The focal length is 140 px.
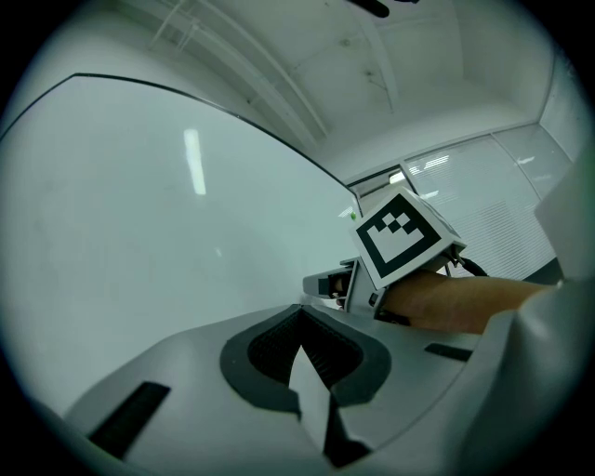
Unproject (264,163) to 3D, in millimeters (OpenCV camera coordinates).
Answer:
(-78, -169, 293)

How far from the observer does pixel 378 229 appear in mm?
106

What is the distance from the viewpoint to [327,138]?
1848 millimetres

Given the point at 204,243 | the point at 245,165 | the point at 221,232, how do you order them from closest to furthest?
the point at 204,243, the point at 221,232, the point at 245,165

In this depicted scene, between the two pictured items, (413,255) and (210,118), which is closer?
(413,255)

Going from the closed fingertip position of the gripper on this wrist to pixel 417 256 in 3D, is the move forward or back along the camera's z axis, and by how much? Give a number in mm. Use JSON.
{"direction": "back", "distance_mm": 34}

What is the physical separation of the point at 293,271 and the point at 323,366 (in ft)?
0.56

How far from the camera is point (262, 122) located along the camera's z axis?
1536 millimetres

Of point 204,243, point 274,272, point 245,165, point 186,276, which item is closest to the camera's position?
point 186,276

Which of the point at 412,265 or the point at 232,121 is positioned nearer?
the point at 412,265

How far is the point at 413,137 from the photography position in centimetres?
111.6

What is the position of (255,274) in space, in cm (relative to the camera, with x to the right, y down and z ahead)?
(-6.2, 5.4, 19.2)

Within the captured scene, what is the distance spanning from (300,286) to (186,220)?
20.3 centimetres

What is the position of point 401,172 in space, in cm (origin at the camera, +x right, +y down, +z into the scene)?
(107.6, -68.2, 120.7)

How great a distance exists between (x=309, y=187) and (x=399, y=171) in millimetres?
1480

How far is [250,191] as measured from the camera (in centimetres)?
24.1

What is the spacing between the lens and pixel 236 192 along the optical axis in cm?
22.0

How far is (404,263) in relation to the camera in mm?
82

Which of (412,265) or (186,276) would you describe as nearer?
(412,265)

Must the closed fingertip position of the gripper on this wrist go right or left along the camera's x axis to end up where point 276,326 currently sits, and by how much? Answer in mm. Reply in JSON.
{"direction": "left", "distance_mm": 21}

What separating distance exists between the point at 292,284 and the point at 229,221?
0.466 ft

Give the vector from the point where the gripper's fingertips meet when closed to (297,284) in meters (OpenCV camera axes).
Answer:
(-0.011, 0.029, 0.123)

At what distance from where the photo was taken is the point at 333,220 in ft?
1.29

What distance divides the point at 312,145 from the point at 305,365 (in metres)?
2.39

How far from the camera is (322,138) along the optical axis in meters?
1.91

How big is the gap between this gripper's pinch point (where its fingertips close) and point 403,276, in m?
0.07

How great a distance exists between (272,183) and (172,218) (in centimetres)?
20.0
